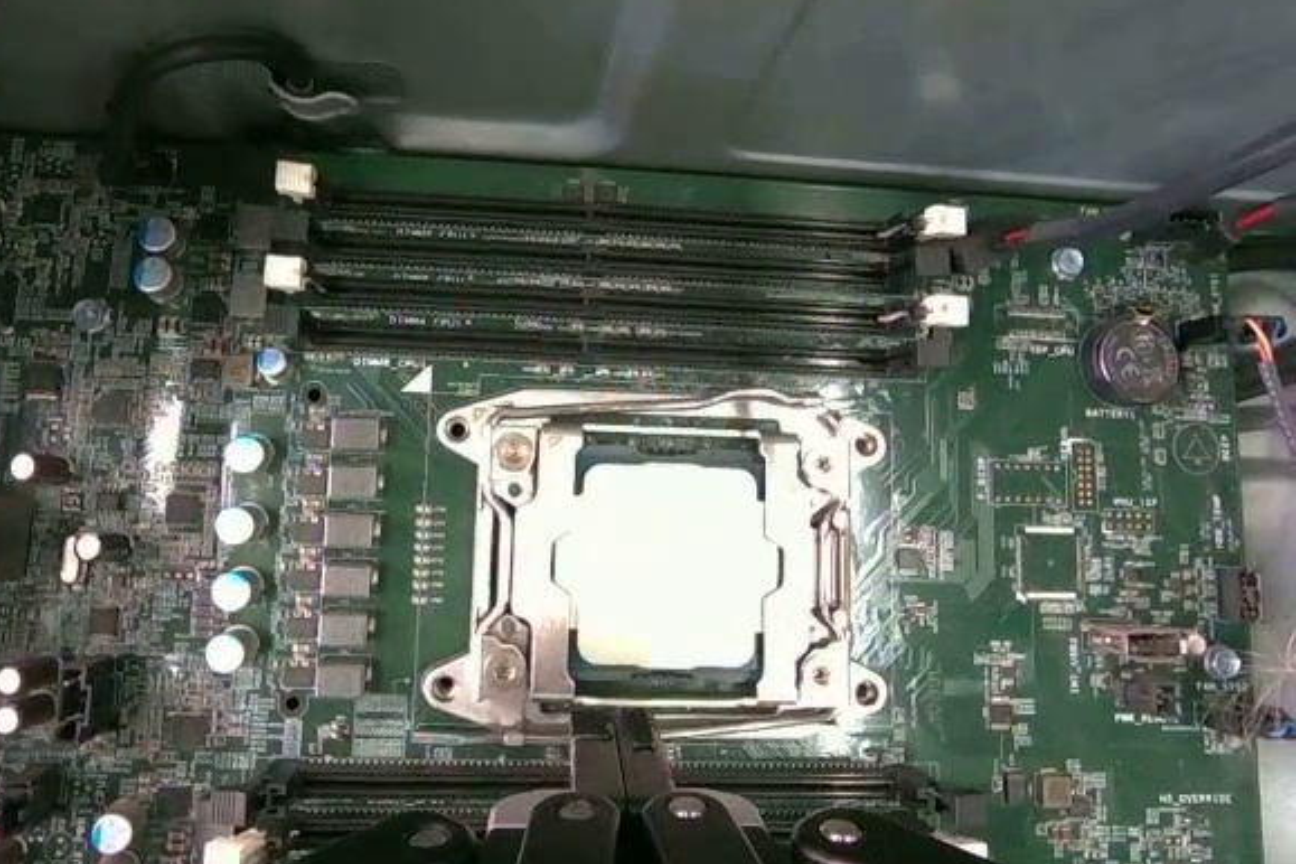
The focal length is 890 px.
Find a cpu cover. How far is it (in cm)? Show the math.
Position in the image: (668, 428)
Endpoints: (472, 559), (848, 562)
Apparent size = √((848 − 472)² + (562 − 559)²) = 376 px
Physical size ≈ 8.3 cm
Depth = focal length × physical size ÷ apparent size = 890 × 8.3 ÷ 376 = 19.6 cm
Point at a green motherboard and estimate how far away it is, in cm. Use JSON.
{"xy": [1028, 545], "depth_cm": 20.7}
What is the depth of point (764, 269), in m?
0.207
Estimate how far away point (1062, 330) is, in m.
0.215
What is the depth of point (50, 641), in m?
0.185
